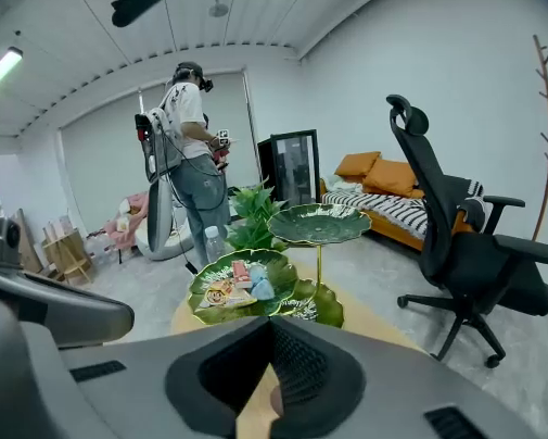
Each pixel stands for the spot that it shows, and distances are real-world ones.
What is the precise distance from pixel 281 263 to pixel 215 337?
0.256 metres

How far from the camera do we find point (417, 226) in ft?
3.081

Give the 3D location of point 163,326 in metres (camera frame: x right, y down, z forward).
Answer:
(-0.772, 0.726, 0.859)

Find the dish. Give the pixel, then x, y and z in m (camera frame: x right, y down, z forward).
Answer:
(247,281), at (-0.041, 0.098, 0.243)

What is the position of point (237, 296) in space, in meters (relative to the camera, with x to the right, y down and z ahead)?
(-0.056, 0.115, 0.226)

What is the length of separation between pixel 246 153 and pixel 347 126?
1.694 m

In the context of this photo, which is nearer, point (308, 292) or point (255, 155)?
point (308, 292)

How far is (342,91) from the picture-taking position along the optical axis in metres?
1.903

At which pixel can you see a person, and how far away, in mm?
(187, 146), 896 mm

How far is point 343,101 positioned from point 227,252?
101.01 inches

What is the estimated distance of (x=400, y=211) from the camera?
3.687 feet

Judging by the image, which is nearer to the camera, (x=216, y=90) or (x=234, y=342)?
(x=234, y=342)

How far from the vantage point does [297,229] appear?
0.278 meters

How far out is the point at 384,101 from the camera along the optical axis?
142.9cm

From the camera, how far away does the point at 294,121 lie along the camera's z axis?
267.5 cm

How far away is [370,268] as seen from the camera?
1.140 metres

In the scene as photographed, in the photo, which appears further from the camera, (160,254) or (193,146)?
(160,254)

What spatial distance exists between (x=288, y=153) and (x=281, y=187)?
0.302 metres

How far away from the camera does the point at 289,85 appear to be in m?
2.468
